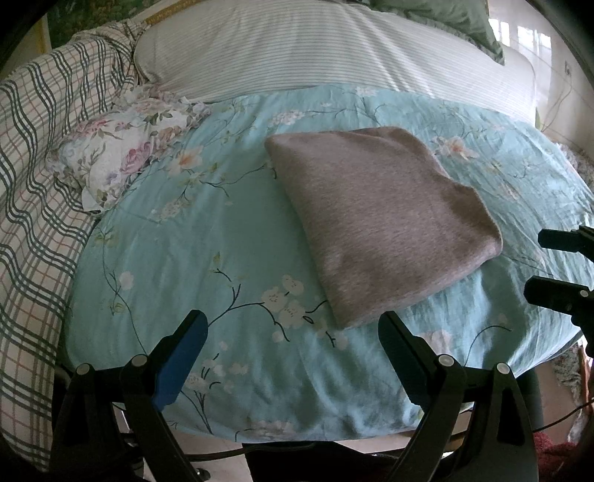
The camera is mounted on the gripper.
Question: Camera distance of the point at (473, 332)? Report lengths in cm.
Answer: 17.5

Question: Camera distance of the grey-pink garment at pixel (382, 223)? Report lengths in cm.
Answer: 22.1

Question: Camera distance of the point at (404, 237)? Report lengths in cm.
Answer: 21.3

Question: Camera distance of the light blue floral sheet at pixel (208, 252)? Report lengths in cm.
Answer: 27.5

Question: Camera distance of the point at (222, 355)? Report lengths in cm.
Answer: 19.6

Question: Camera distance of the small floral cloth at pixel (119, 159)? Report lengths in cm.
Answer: 37.9

